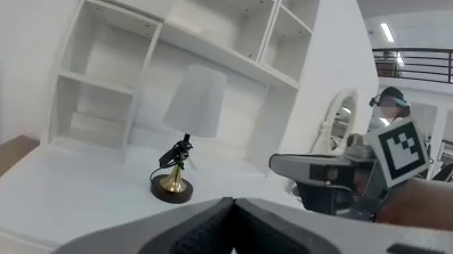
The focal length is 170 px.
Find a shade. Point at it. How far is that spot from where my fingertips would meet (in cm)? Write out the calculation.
Where the fingertips would meet: pixel (247, 197), depth ≈ 11.0 cm
Shade: pixel (195, 106), depth ≈ 41.3 cm
Ahead = object depth - fingertip depth = 41.3 - 11.0 = 30.3 cm
Right of the fingertips ≈ -10.5 cm
Down from the fingertips ≈ -8.3 cm
Distance = √(ahead² + right² + down²) = √(30.3² + (-10.5)² + (-8.3)²) = 33.1 cm
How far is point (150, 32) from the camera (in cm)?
56.9
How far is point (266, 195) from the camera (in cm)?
68.0
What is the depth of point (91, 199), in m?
0.31
